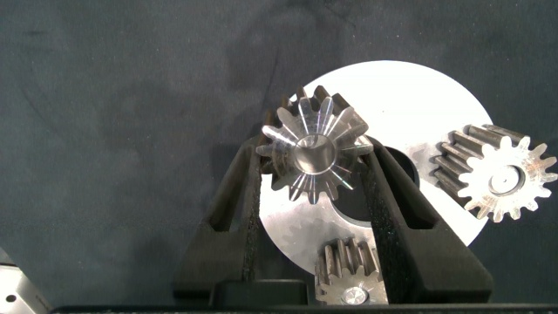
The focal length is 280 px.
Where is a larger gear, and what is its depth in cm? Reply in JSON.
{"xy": [491, 171], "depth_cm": 12.4}
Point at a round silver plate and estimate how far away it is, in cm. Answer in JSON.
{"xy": [413, 105], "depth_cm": 14.4}
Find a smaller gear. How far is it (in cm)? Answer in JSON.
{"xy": [350, 283], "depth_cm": 14.7}
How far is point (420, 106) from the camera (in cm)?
14.4
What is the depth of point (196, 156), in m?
0.17
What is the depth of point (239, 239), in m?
0.07
